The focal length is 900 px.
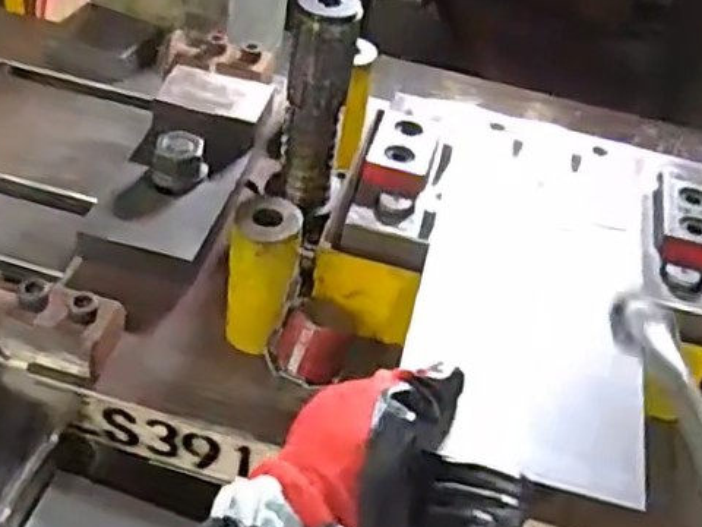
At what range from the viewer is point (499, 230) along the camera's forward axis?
0.545 m

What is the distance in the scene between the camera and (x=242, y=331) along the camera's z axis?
540 millimetres

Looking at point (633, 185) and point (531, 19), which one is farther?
point (531, 19)

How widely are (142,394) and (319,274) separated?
13.0 cm

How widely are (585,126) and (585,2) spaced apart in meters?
1.281

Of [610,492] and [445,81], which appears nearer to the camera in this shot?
[610,492]

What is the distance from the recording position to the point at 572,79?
2.597 metres

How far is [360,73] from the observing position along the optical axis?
2.176ft

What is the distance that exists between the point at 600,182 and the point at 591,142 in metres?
0.041

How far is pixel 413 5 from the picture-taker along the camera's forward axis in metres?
2.507

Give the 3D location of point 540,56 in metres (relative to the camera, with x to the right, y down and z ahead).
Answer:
(0.548, -0.600, 2.623)

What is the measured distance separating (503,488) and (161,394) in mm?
237

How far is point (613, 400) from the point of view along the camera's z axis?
1.474ft

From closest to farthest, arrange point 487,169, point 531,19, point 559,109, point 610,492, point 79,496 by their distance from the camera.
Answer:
point 610,492, point 79,496, point 487,169, point 559,109, point 531,19

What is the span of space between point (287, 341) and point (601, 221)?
0.681 ft

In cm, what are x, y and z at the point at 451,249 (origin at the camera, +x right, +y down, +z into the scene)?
(5.8, -0.8, 52.3)

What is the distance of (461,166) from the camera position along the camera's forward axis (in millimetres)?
579

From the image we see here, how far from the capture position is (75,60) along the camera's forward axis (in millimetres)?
990

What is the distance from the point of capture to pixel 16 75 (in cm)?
98.9

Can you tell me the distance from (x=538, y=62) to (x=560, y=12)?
0.493 ft

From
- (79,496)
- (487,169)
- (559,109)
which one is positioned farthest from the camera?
(559,109)

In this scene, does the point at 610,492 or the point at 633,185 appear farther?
the point at 633,185

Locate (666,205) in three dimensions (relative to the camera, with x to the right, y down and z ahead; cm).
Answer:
(19.4, -3.6, 56.3)
